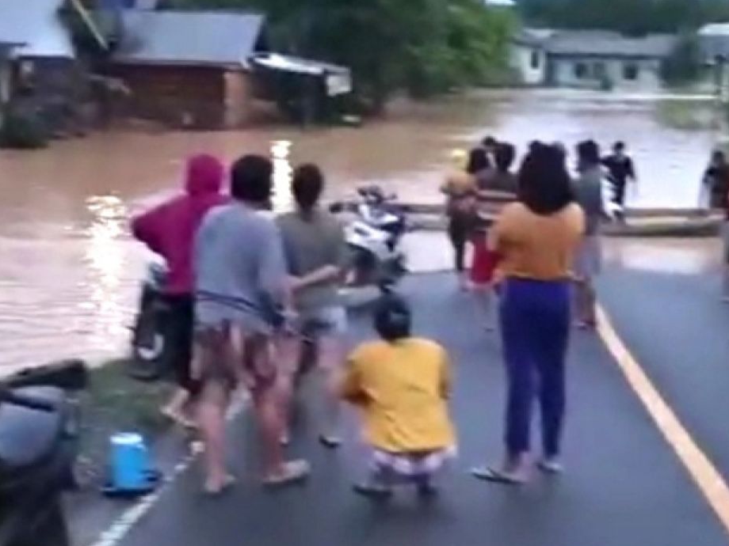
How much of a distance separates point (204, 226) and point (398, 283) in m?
9.54

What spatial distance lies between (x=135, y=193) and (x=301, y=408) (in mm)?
24371

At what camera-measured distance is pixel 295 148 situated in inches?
2040

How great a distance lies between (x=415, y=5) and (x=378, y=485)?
200ft

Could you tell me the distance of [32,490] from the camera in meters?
6.26

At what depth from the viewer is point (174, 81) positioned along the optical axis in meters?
60.3

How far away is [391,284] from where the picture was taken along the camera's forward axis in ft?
57.7

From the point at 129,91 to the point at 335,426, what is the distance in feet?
163

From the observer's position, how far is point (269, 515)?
895 cm

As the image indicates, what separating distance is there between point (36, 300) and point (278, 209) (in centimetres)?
937

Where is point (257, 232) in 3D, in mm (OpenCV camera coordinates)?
(-489, -187, 9155)

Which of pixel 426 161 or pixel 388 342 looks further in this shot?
pixel 426 161

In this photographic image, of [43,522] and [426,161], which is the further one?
[426,161]

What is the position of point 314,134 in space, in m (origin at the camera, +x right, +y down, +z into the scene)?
(-1.47, -4.09, 59.14)

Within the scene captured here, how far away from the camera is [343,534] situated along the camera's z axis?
28.0 ft

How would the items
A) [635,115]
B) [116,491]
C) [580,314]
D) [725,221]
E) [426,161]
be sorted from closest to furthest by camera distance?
[116,491], [580,314], [725,221], [426,161], [635,115]

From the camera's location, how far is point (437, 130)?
2423 inches

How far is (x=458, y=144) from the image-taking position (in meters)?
53.4

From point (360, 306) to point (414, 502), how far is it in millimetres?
7532

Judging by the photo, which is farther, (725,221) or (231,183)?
(725,221)

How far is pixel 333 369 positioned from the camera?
10865mm

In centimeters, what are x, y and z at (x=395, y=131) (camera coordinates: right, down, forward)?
(97, -438, 6181)

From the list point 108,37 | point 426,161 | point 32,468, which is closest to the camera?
point 32,468
